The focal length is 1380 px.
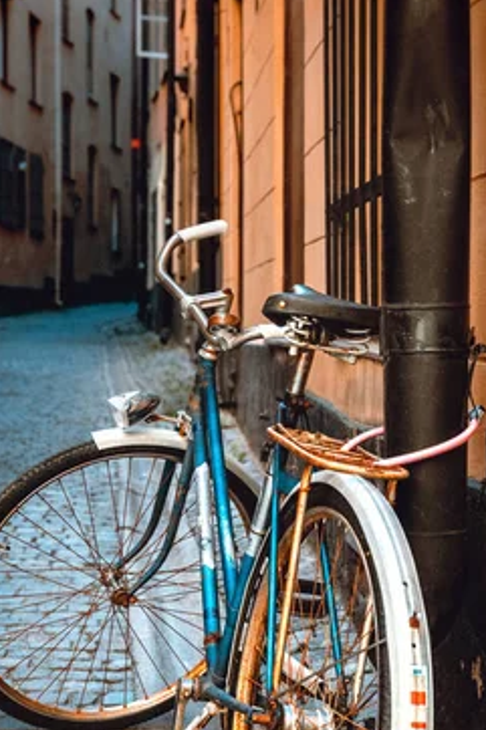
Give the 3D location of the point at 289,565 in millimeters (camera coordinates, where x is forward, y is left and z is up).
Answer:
(2605, -87, -378)

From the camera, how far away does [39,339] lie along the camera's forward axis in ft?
66.4

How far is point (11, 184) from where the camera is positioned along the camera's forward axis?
26860mm

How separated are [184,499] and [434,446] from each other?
2.60 feet

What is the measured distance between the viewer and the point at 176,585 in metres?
3.55

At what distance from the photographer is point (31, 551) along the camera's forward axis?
3.55 m

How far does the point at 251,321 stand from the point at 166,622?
5.07 metres

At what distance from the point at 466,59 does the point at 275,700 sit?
1.32m

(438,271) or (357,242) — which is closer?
(438,271)

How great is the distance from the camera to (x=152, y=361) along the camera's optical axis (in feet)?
51.8

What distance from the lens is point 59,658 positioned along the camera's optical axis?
3.62 meters

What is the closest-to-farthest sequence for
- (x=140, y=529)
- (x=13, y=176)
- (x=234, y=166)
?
(x=140, y=529) < (x=234, y=166) < (x=13, y=176)

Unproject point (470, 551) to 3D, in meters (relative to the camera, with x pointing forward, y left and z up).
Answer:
(2.92, -0.48, -0.39)

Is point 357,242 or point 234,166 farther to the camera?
point 234,166

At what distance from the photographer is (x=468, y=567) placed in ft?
9.48

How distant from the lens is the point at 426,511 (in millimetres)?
2759

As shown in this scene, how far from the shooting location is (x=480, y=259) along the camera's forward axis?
3011 mm

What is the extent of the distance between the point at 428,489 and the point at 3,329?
2084cm

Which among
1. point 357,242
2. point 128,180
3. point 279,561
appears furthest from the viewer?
point 128,180

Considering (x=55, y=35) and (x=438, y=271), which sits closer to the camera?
(x=438, y=271)

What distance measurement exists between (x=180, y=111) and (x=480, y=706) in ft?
54.3

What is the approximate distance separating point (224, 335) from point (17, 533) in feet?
2.67

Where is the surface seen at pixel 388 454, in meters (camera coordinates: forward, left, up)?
(2.83, -0.30, -0.18)
